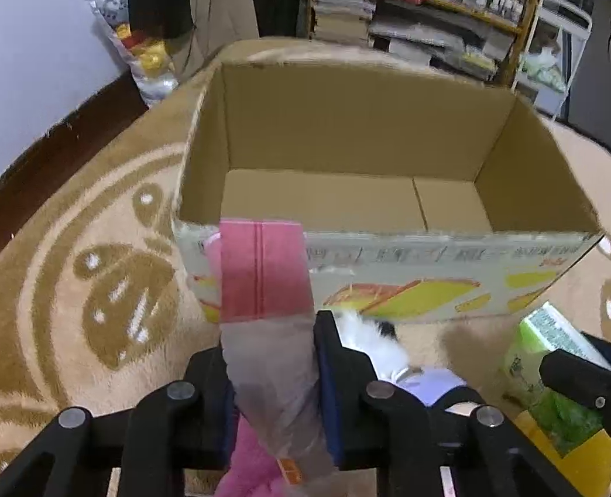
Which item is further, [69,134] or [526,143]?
[69,134]

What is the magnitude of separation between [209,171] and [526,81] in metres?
1.110

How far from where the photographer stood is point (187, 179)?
161 millimetres

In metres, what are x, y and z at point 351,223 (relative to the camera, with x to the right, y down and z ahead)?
(0.037, -0.019, 0.287)

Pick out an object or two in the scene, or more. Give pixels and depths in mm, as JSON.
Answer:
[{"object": "pink-topped plastic-wrapped pack", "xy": [263, 279], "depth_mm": 96}, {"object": "green tissue pack", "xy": [548, 339], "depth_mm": 142}]

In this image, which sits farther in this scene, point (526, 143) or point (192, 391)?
point (526, 143)

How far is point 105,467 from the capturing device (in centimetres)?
6.2

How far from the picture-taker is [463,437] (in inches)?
2.69

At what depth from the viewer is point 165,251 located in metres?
0.269

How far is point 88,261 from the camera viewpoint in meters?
0.255

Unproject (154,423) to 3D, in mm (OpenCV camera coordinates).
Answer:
(-31, 37, 65)

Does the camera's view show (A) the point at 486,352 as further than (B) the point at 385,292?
Yes

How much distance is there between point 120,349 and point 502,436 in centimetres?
23.4

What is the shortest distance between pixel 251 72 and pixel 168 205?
139mm

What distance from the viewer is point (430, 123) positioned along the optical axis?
267 millimetres

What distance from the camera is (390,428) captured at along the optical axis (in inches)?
2.65

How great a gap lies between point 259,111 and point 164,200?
0.119 metres

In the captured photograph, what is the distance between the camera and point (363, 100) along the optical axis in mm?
248
